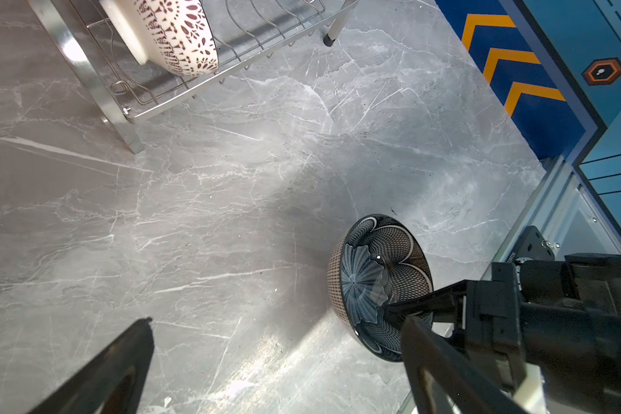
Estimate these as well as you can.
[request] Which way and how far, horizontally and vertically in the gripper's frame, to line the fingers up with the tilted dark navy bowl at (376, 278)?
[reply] 4.0 in right / 4.5 in down
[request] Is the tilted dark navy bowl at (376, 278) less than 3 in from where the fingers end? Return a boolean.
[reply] False
